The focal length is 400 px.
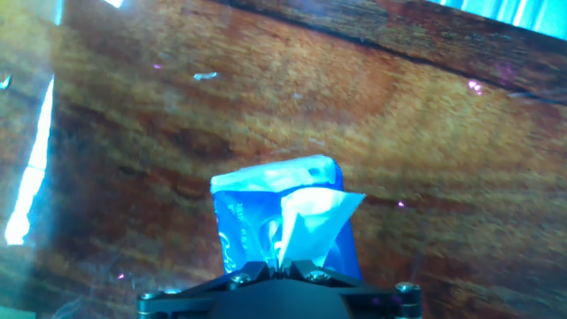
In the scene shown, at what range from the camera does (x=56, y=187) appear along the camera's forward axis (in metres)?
0.458

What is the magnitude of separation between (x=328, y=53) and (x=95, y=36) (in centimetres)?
25.7

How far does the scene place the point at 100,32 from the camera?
1.454 feet

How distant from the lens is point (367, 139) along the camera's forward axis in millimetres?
439

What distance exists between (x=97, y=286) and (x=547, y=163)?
1.705 ft

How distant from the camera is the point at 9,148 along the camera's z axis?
0.457 meters

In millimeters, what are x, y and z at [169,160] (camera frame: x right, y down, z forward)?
(-131, 6, 450)

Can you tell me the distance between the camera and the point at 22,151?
0.457m

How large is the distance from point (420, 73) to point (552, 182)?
18.6 cm

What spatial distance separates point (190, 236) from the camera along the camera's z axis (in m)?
0.456

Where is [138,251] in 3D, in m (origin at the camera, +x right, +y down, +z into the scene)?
(-0.169, 0.109, 0.459)

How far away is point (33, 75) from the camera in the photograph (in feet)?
1.476

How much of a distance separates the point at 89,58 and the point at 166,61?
0.086 metres

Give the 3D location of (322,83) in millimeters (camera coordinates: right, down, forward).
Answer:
(39, -79, 437)

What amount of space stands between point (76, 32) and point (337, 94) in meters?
0.295

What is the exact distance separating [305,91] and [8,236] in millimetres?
381

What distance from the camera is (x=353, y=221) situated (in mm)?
447

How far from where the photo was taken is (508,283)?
445 mm
